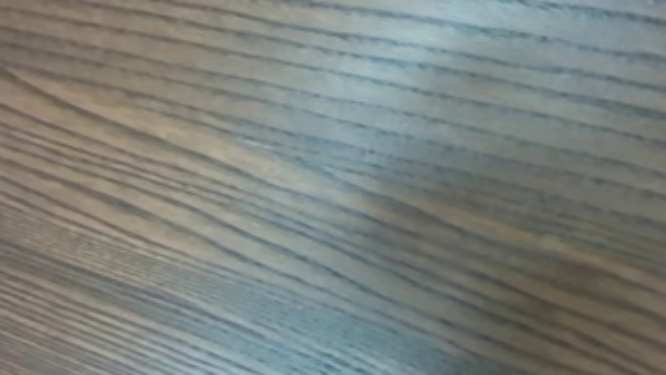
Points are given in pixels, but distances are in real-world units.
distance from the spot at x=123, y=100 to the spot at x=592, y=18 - 178 millimetres
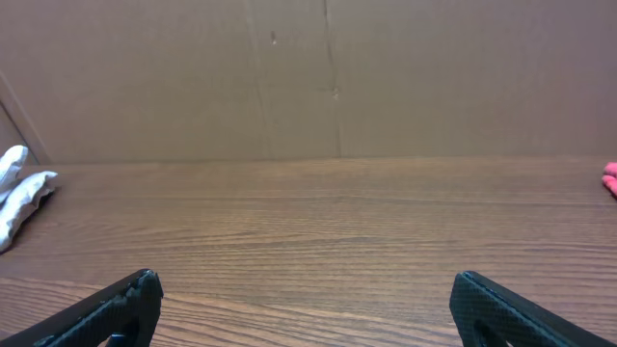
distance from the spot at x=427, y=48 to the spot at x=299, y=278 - 416 millimetres
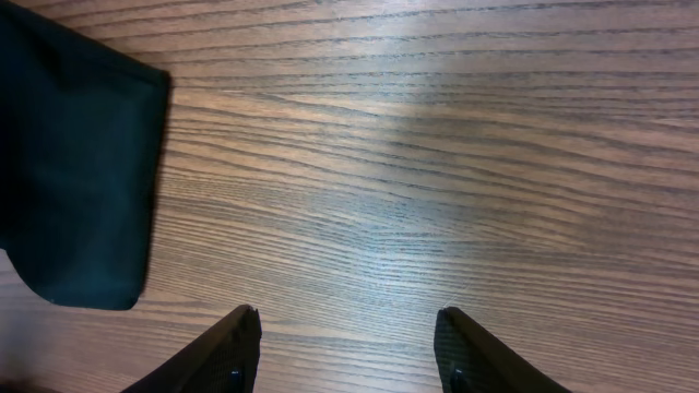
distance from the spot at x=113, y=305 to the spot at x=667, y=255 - 384 millimetres
